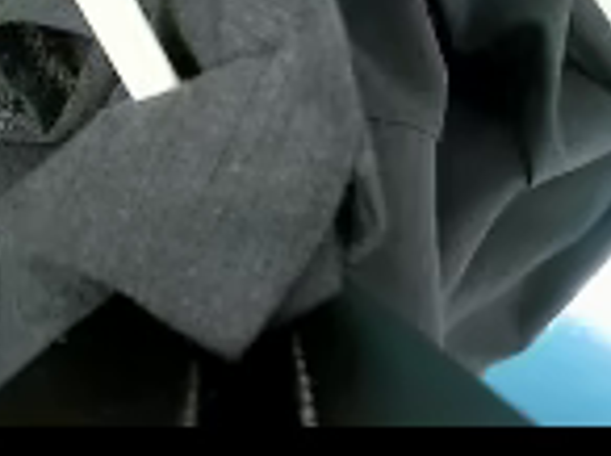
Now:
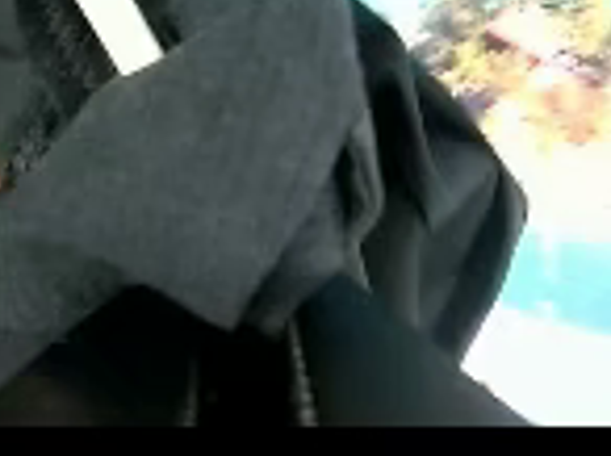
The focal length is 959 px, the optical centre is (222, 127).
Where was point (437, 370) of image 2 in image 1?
on the gripper
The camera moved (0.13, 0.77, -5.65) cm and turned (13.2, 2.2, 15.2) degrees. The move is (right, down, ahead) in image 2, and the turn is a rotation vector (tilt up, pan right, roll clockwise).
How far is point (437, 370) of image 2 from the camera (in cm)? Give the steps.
Match in image 1: it moves with the camera, so can't triangulate
Estimated depth ≈ 13.4 cm
